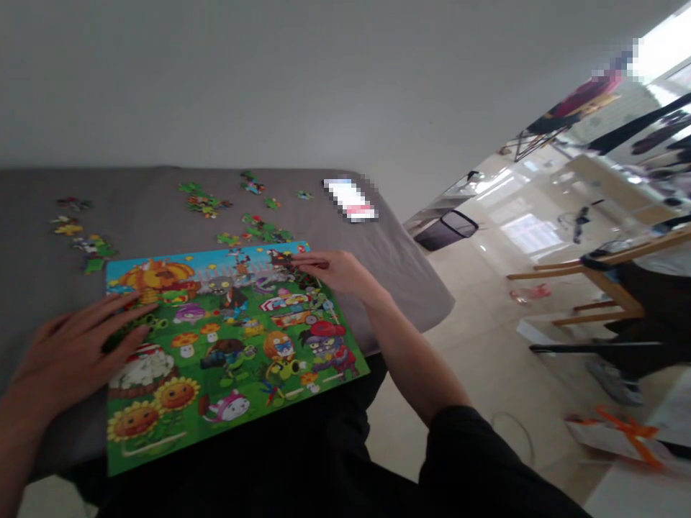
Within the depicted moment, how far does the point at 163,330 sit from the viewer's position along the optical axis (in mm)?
259

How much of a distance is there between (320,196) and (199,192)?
24.0 cm

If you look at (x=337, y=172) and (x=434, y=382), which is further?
(x=337, y=172)

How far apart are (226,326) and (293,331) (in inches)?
3.61

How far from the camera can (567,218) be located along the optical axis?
256.4 centimetres

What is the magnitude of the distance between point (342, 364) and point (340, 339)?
44 millimetres

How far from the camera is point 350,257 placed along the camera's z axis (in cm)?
33.1

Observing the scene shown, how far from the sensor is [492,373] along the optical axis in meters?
1.209

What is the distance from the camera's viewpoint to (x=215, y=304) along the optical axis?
30.3 centimetres

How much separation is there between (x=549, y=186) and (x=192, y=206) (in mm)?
4178

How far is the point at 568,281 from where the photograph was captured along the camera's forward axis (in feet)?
6.304

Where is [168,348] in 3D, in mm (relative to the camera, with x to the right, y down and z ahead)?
(-213, 143, 250)

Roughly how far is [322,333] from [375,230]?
30.2 cm

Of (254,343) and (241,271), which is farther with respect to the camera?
(241,271)

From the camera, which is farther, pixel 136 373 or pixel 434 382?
pixel 434 382

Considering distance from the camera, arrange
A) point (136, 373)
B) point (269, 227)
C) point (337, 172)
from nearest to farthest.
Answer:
point (136, 373)
point (269, 227)
point (337, 172)

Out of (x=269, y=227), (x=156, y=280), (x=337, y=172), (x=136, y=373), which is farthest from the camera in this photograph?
(x=337, y=172)

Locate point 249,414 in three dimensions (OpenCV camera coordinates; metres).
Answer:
(-0.110, 0.237, 0.250)

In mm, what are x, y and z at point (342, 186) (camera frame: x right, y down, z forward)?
(-10, -222, 535)

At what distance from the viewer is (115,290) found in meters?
0.260

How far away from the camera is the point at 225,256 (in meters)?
0.348

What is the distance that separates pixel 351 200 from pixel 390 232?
13.2 centimetres

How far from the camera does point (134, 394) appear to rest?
0.218 meters
